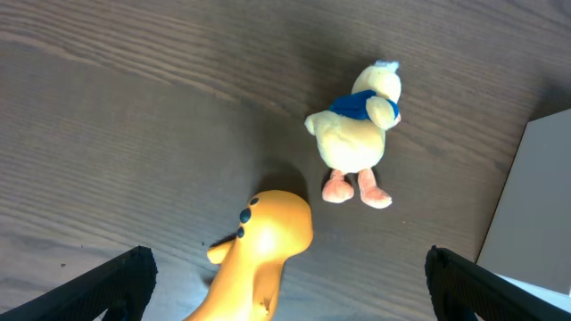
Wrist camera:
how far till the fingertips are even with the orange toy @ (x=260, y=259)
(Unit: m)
About 0.107 metres.
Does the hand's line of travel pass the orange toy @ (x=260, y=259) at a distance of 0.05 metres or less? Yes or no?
No.
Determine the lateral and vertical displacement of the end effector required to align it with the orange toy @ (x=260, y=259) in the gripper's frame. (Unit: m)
Left by 0.022 metres, down by 0.106 metres.
